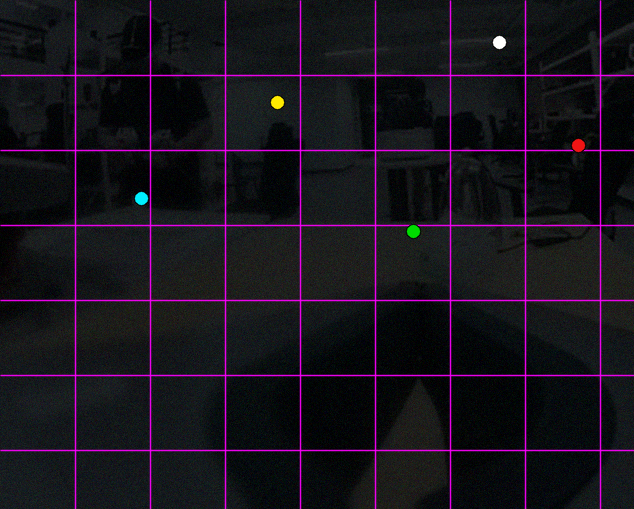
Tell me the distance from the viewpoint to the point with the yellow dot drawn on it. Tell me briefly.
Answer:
5.16 metres, roughly.
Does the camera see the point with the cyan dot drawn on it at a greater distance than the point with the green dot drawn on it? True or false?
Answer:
True.
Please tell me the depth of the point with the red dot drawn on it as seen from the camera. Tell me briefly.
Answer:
About 3.10 metres.
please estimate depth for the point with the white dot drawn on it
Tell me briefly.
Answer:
Around 3.57 metres.
